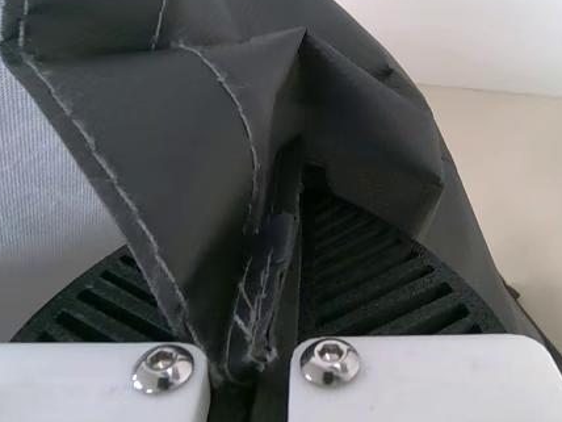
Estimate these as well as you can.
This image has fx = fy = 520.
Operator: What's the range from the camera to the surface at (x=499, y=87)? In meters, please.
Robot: Close to 0.430 meters.
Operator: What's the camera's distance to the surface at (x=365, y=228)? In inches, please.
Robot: Approximately 4.0 inches.
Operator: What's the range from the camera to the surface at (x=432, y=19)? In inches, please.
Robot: That's 15.1 inches.
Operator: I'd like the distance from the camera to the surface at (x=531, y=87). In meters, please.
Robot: Roughly 0.410 meters.
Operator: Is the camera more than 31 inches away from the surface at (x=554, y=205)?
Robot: no
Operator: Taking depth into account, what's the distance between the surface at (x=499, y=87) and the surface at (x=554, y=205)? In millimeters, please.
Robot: Approximately 117 millimeters.
